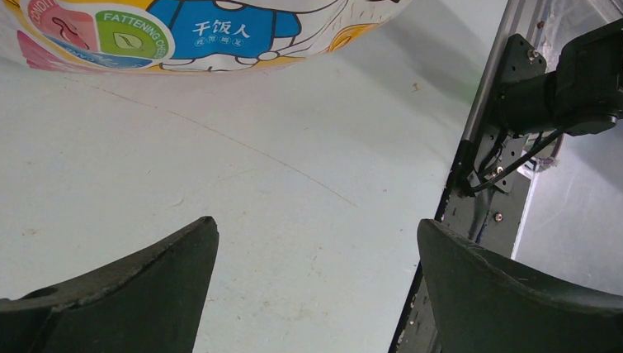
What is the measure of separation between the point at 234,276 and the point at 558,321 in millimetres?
266

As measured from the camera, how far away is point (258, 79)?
318mm

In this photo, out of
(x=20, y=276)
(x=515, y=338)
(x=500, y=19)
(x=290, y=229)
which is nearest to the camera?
(x=515, y=338)

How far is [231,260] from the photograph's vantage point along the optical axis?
0.971 ft

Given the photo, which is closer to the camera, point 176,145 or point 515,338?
point 515,338

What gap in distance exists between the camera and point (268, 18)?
16.9 centimetres

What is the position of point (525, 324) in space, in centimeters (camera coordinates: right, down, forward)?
(4.4, 3.0, 7.0)

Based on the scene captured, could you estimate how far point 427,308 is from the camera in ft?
1.220

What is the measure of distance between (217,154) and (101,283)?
22.3 centimetres

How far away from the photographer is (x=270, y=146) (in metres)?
0.317

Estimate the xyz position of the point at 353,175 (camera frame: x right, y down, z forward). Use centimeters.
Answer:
(4.2, -0.1, 34.9)

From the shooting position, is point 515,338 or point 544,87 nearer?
point 515,338

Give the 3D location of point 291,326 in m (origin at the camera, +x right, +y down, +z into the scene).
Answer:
(-0.018, 0.133, 0.313)

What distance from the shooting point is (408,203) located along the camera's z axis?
0.373 metres

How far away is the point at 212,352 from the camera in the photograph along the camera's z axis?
0.933 ft

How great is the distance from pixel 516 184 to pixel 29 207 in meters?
0.491

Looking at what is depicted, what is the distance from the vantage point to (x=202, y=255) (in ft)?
0.434

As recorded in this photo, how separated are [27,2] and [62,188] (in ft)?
0.491

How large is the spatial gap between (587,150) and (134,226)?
0.599m

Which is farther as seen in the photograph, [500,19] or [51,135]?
[500,19]

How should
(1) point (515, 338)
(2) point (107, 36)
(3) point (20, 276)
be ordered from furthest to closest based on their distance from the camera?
1. (3) point (20, 276)
2. (2) point (107, 36)
3. (1) point (515, 338)

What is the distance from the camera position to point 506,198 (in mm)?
427

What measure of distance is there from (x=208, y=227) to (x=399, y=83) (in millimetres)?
302
